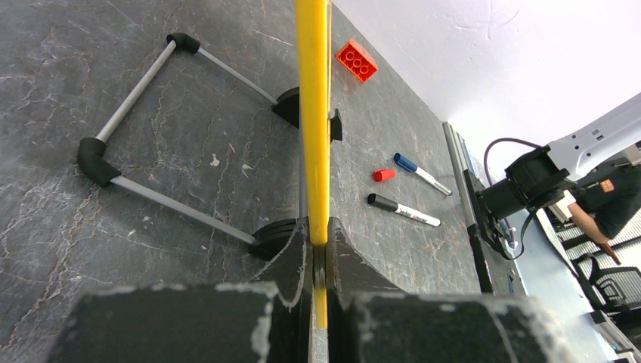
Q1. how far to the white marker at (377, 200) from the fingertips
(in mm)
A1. around 191mm

